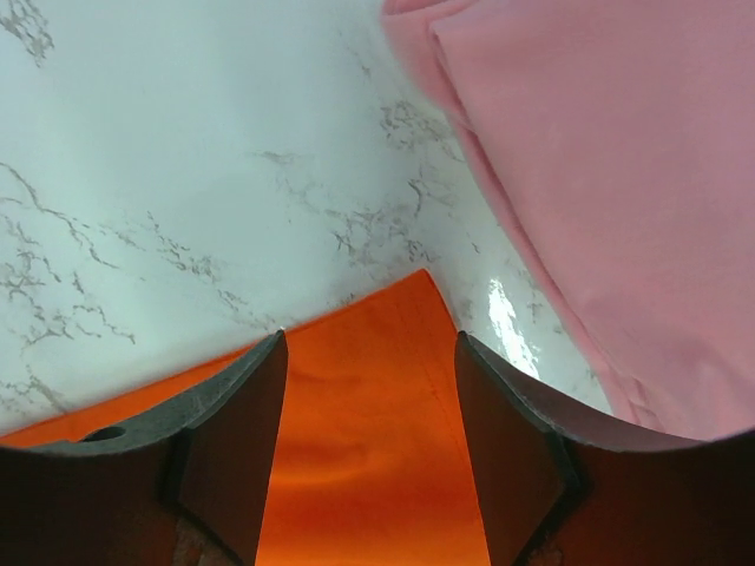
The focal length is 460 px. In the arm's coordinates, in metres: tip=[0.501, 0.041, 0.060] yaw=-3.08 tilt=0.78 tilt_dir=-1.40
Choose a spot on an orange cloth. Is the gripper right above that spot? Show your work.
Orange cloth: at (373, 486)
Going straight down, the gripper lands at: (381, 326)
Offset right in the image ≈ -0.004 m
Offset up in the image ≈ -0.069 m
Image right, in the arm's axes = (cos(yaw), sin(yaw)) = (cos(-3.08), sin(-3.08)) = (-0.998, -0.062)
Image up, in the arm's axes = (-sin(yaw), cos(yaw)) = (0.062, -0.998)
Move = offset right × image right + offset up × image up = -0.004 × (-0.998, -0.062) + (-0.069) × (0.062, -0.998) = (0.000, 0.069) m
Goal = tip + move = (0.501, 0.041) + (0.000, 0.069) = (0.501, 0.110) m
Length of the move = √(0.000² + 0.069²) = 0.069 m
Lined up (within 0.02 m)? 0.069 ≥ 0.02, so no
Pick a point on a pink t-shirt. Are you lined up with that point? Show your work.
Pink t-shirt: at (602, 114)
Going straight down, the gripper lands at: (381, 326)
Offset right in the image ≈ 0.075 m
Offset up in the image ≈ 0.075 m
Image right, in the arm's axes = (cos(yaw), sin(yaw)) = (cos(-3.08), sin(-3.08)) = (-0.998, -0.062)
Image up, in the arm's axes = (-sin(yaw), cos(yaw)) = (0.062, -0.998)
Move = offset right × image right + offset up × image up = 0.075 × (-0.998, -0.062) + 0.075 × (0.062, -0.998) = (-0.070, -0.080) m
Goal = tip + move = (0.501, 0.041) + (-0.070, -0.080) = (0.431, -0.039) m
Length of the move = √((-0.070)² + (-0.080)²) = 0.106 m
Lined up (within 0.02 m)? 0.106 ≥ 0.02, so no
